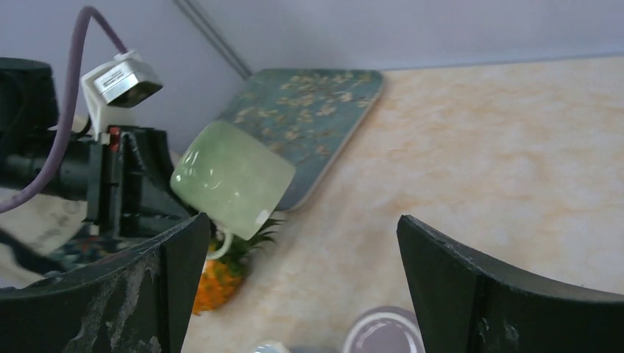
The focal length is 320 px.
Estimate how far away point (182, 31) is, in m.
0.77
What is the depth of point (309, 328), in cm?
38.0
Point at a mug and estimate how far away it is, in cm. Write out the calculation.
Position in the image: (230, 180)
Endpoints: (178, 162), (264, 222)
Size in the image = sqrt((264 - 178)^2 + (222 - 162)^2) = 105 px
True size ≈ 8.8 cm
Distance from the camera = focal length * true size / size in the image = 320 * 8.8 / 105 = 26.8 cm
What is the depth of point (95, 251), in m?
0.54
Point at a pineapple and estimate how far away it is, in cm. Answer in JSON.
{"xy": [226, 270], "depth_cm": 42.8}
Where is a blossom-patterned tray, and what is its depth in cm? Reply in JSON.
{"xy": [299, 108], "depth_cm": 65.5}
